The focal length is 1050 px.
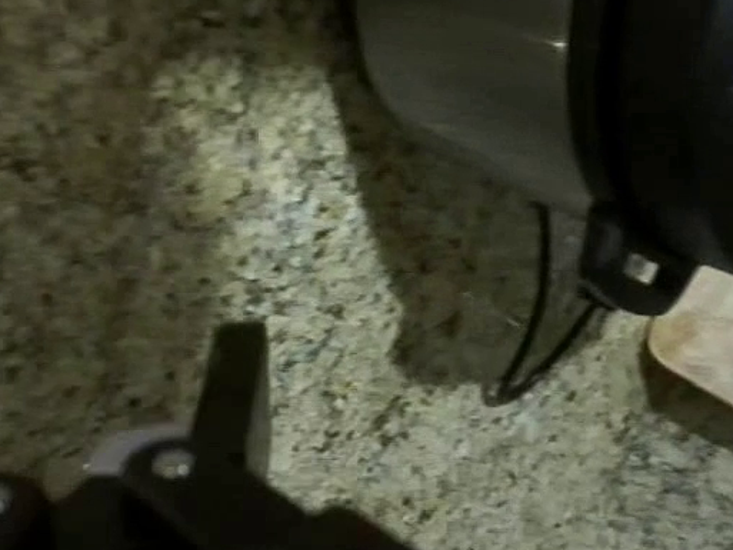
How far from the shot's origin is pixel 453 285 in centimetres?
66.2

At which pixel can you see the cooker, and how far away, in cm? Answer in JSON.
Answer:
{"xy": [473, 53], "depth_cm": 40.9}

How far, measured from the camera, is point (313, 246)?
58.1 cm

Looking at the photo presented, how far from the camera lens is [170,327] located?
544mm

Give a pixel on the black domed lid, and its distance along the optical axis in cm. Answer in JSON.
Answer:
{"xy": [716, 73], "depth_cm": 34.8}

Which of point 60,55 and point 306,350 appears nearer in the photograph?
point 60,55

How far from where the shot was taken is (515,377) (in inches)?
29.05

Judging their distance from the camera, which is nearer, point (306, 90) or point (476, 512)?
point (306, 90)

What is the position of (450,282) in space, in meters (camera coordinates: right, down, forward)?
(0.053, 0.004, 0.659)

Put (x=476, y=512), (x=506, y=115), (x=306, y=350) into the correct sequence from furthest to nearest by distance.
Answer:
(x=476, y=512), (x=306, y=350), (x=506, y=115)

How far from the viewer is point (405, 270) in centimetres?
63.1

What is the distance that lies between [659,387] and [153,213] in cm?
49.9

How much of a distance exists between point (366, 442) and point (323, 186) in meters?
0.185

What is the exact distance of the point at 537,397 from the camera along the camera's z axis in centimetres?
76.3

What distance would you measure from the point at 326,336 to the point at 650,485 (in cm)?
42.4

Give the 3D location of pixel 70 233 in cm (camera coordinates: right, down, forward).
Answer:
(-13.8, -1.9, 48.9)

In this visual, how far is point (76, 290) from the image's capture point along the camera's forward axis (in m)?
0.503

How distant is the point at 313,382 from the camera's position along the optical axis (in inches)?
24.40

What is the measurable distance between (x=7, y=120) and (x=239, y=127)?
11.6 centimetres
